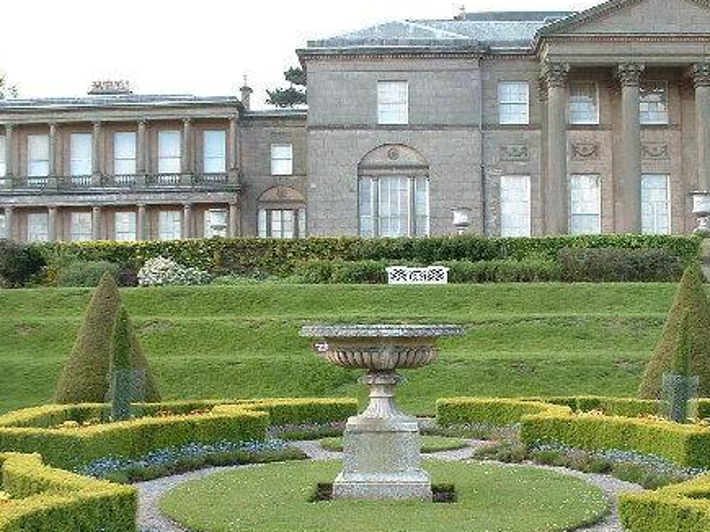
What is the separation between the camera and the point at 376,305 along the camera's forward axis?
101ft

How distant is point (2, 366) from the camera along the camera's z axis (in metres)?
26.4

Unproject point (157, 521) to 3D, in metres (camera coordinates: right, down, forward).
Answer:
(-2.05, 2.65, 12.62)

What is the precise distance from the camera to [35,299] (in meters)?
31.8

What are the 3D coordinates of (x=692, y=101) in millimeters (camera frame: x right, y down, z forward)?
(11533, -5601, 40878)

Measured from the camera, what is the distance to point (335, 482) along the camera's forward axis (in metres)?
14.0

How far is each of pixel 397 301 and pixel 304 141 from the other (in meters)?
16.7

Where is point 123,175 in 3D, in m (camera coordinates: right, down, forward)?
(-8.93, -3.50, 46.89)

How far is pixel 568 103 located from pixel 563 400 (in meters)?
21.9

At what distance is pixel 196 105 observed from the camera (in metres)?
46.4

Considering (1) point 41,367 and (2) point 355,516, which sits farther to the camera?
(1) point 41,367

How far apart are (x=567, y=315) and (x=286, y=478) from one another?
1512 cm

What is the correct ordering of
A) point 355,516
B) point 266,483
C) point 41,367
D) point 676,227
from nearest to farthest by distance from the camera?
1. point 355,516
2. point 266,483
3. point 41,367
4. point 676,227

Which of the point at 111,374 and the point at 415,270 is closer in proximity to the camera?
the point at 111,374

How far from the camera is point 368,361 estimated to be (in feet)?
45.6

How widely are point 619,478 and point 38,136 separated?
122 ft

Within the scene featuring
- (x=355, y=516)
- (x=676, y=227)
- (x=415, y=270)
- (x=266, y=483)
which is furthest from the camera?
(x=676, y=227)

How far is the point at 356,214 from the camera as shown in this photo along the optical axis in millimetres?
41042

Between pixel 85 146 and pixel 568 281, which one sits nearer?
pixel 568 281

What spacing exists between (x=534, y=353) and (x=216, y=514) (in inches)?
585

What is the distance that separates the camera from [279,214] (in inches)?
1828

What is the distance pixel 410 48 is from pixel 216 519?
30.7 m

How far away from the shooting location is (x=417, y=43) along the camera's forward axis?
135 ft
